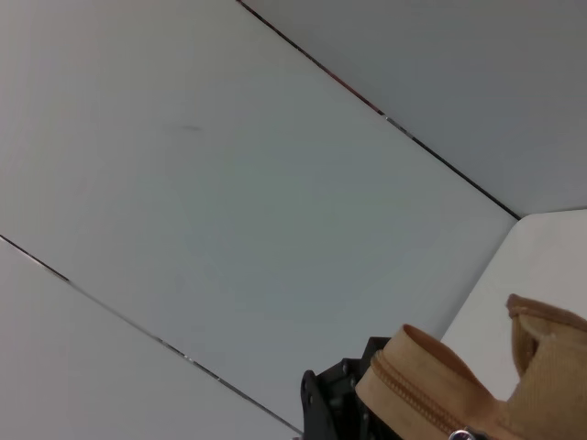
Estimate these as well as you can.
1. The spot at pixel column 217, row 269 — depth?
(A) 0.41 meters (B) 1.20 meters (C) 0.71 meters (D) 0.24 meters
C
2. Compute the depth of the spot at pixel column 359, row 323 in camera coordinates.
(A) 1.38 meters (B) 2.62 meters (C) 0.73 meters (D) 0.39 meters
C
3. What is the distance between the camera and the spot at pixel column 107, row 32?
(A) 0.69 meters (B) 0.99 meters
A
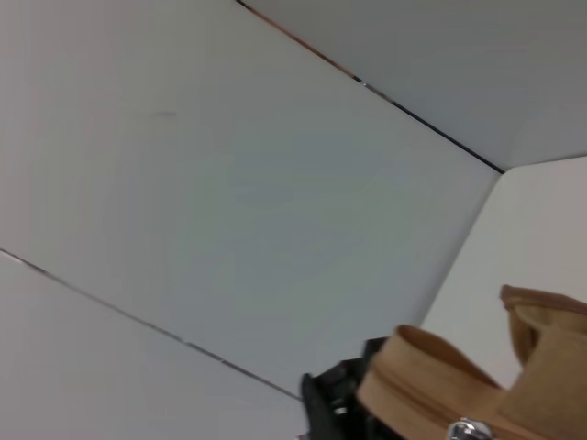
4. The spot at pixel column 562, row 223 — depth?
(A) 0.84 meters (B) 0.59 meters
B
5. Compute the depth of the spot at pixel column 57, row 321 in camera coordinates.
(A) 0.43 meters (B) 0.67 meters
B
6. What is the distance between the camera and the spot at pixel column 195, row 196?
(A) 0.34 meters (B) 0.70 meters
B
